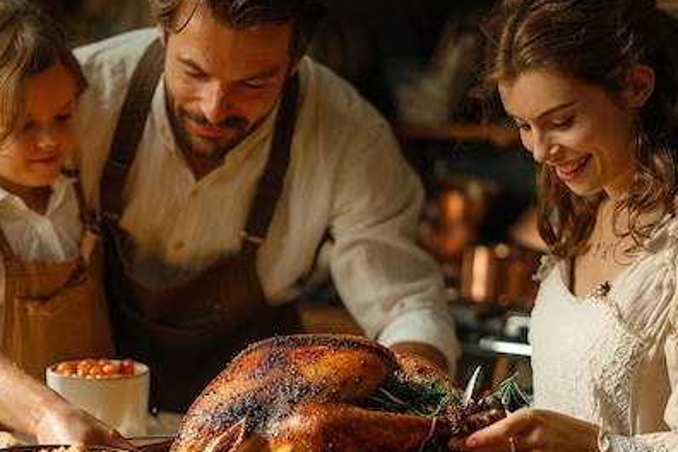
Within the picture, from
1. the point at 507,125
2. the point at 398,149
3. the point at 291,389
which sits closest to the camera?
the point at 291,389

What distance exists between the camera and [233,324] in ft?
9.92

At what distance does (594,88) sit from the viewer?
2193mm

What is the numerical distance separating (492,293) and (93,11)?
1768 millimetres

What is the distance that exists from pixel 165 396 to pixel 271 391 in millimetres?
1142

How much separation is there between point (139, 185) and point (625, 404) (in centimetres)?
121

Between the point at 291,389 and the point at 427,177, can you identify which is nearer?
the point at 291,389

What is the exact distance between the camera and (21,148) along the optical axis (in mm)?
2613

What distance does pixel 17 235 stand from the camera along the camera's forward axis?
8.85ft

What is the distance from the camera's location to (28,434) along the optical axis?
7.45ft

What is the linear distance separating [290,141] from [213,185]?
0.64 ft

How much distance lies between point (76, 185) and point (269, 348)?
96 cm

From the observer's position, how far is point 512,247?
15.2 feet

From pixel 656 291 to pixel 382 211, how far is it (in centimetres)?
99

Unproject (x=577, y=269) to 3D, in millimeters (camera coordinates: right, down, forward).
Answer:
(430, 79, 2476)

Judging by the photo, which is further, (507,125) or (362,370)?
(507,125)

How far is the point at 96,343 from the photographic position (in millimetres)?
2851

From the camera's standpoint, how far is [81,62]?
2.96 meters

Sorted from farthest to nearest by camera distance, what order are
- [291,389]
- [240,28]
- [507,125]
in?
[507,125], [240,28], [291,389]

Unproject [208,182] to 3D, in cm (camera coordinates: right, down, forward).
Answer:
(-29, -10, 296)

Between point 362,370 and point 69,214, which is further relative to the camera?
point 69,214

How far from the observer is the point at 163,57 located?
2.97 m

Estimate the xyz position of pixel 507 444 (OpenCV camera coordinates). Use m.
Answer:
(0.24, 0.31, 1.93)
